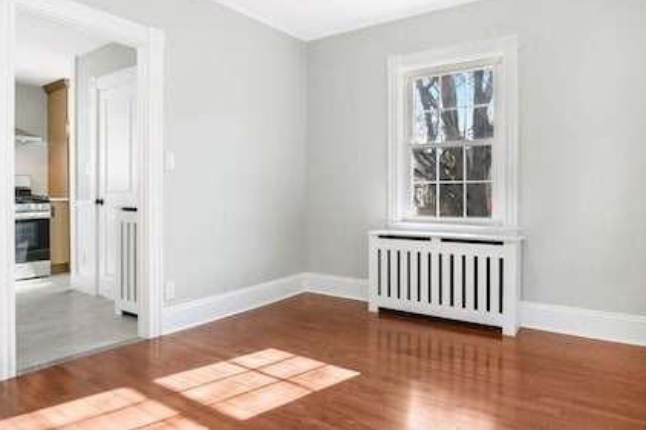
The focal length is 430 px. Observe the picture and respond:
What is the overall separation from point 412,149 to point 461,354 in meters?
1.96

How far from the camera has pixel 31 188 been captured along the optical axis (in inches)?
264

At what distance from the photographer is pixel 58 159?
6.61m

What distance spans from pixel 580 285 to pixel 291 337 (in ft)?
7.30

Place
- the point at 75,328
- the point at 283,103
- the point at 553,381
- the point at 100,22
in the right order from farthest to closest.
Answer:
the point at 283,103
the point at 75,328
the point at 100,22
the point at 553,381

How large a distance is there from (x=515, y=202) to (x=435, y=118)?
3.57 ft

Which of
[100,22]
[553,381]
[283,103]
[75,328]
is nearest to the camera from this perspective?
[553,381]

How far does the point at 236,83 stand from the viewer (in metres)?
3.92

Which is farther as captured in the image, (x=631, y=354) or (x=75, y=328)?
(x=75, y=328)

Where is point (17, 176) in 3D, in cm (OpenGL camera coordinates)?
(-439, 58, -660)

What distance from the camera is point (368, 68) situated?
4198 mm

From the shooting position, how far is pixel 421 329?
11.2 feet

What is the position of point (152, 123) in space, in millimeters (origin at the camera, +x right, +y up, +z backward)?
(-1261, 696, -3295)

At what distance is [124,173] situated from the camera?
170 inches

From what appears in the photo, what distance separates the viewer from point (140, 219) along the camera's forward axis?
11.0ft

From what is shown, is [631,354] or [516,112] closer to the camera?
[631,354]

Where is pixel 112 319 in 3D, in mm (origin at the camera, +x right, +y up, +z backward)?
(-1781, -881, -3884)

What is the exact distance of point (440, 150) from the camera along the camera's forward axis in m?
3.88

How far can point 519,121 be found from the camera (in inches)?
130

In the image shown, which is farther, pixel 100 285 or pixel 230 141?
pixel 100 285

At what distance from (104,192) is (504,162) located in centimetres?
388

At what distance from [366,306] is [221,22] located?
2.90 m

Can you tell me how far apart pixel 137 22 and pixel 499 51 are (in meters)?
2.83
